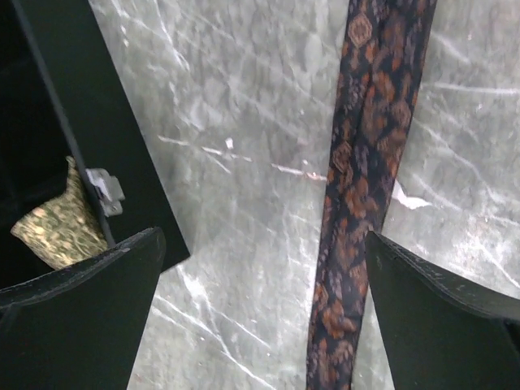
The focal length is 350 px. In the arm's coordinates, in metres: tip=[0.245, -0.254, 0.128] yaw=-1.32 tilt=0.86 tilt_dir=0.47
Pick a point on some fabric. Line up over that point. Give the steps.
Fabric: pixel (389, 23)
Going straight down, the gripper lands at: (307, 211)
Offset right in the picture ≈ 0.055 m
Offset up in the picture ≈ 0.130 m
Picture right, in the arm's axes = (cos(yaw), sin(yaw)) = (cos(-1.32), sin(-1.32)) = (0.248, -0.969)
Picture up, in the arm's axes = (-sin(yaw), cos(yaw)) = (0.969, 0.248)
Move = offset right * picture right + offset up * picture up = 0.055 * (0.248, -0.969) + 0.130 * (0.969, 0.248) = (0.140, -0.021) m
Goal = tip + move = (0.245, -0.254) + (0.140, -0.021) = (0.385, -0.275) m
Distance to move = sqrt(0.140^2 + (-0.021)^2) = 0.142 m
Lined up to begin with (within 0.02 m)? 0.142 >= 0.02, so no
